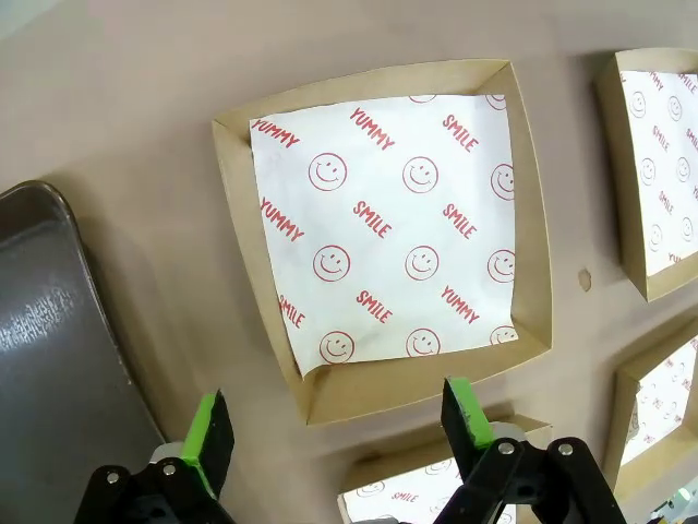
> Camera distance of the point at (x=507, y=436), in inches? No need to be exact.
4 in
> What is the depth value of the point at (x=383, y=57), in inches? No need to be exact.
7 in
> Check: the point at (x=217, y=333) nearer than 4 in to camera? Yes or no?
no
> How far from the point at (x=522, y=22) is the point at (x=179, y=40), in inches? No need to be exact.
7 in
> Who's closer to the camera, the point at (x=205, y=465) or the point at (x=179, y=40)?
the point at (x=205, y=465)
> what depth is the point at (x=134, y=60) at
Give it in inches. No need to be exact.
6 in
